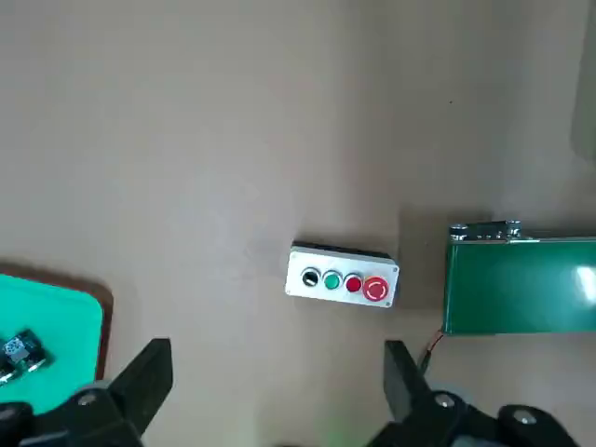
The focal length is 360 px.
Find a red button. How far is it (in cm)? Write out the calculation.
Position in the image: (375, 286)
Endpoints: (363, 289), (388, 289)
Size in the image = 388 - 363 = 25 px
Actual size ≈ 3.8 cm
Depth = focal length × actual size / size in the image = 360 × 3.8 / 25 = 54.7 cm
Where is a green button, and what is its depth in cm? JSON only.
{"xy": [331, 279], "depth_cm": 55.1}
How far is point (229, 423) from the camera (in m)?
0.694
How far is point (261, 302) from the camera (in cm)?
64.1
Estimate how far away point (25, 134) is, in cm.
58.1
